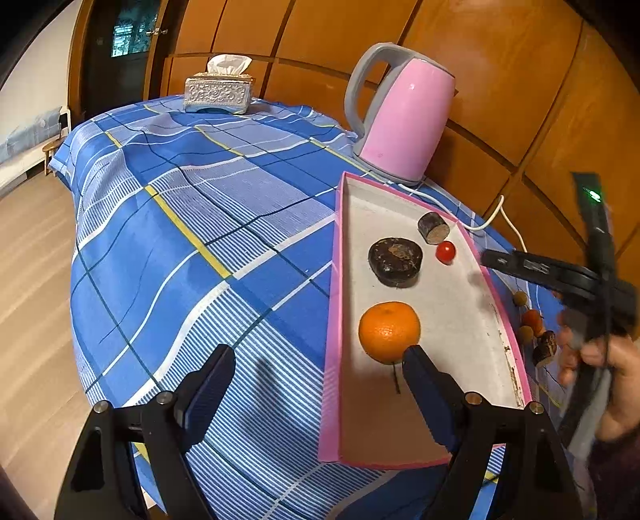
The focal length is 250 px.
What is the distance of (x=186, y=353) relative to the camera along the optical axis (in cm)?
15.3

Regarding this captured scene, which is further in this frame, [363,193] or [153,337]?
[363,193]

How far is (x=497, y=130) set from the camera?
36.5 cm

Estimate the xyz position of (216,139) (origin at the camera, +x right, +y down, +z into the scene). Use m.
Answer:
(-0.173, -0.235, 0.343)

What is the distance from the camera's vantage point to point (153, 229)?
7.18 inches

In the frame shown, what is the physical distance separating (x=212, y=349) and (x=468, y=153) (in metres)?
0.608

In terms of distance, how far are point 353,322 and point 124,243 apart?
0.725ft

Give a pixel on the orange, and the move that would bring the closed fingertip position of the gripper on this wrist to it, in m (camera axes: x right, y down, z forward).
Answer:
[389, 331], offset (0.042, -0.003, 0.009)

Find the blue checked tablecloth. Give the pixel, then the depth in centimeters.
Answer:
(179, 224), 18.8 centimeters

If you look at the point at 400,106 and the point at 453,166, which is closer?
the point at 400,106

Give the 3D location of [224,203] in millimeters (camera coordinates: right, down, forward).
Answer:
(-95, -75, 227)

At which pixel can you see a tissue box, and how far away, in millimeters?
[219, 94], 430 millimeters

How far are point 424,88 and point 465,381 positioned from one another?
1.342ft

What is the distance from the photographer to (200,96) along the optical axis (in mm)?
418

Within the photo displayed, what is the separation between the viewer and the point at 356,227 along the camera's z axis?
0.861 feet

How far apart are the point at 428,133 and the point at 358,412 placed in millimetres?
418

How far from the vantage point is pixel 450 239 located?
1.042 feet

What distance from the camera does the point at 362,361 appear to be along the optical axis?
0.518 ft

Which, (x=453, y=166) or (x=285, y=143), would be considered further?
(x=453, y=166)

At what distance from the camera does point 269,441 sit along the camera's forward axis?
13.3 centimetres
